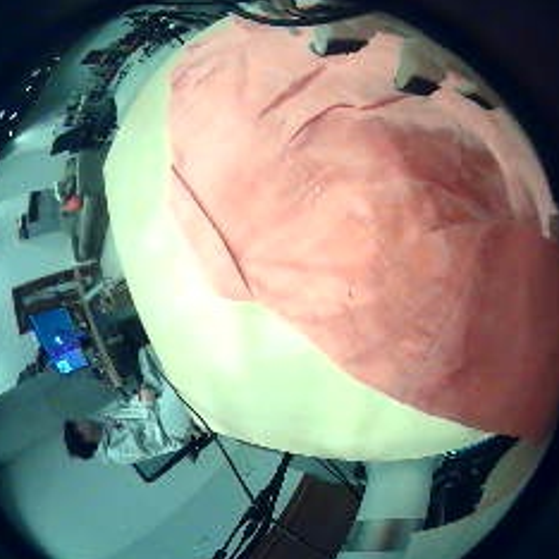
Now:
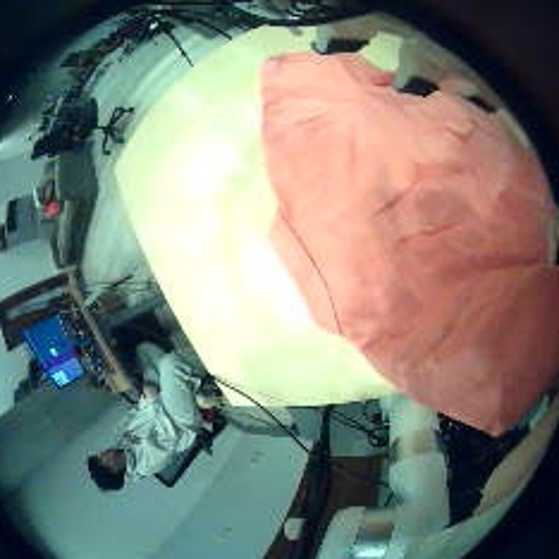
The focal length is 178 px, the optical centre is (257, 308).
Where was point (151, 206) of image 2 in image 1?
[121, 203]
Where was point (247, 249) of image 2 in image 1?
[184, 247]
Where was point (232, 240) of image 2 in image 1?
[172, 236]
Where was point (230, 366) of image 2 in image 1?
[186, 383]
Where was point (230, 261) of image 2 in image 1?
[172, 262]
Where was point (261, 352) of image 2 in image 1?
[210, 375]
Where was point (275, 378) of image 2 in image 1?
[228, 408]
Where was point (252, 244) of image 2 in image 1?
[188, 241]
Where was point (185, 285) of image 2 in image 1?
[143, 288]
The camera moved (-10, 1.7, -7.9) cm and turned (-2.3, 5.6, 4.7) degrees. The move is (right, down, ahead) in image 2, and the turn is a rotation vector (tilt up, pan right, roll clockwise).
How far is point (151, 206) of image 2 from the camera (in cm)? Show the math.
In image 1: (121, 203)
Lens distortion: too large to triangulate
Depth ≈ 32.6 cm
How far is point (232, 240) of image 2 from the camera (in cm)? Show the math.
In image 1: (172, 236)
Lens distortion: too large to triangulate
Depth ≈ 27.6 cm
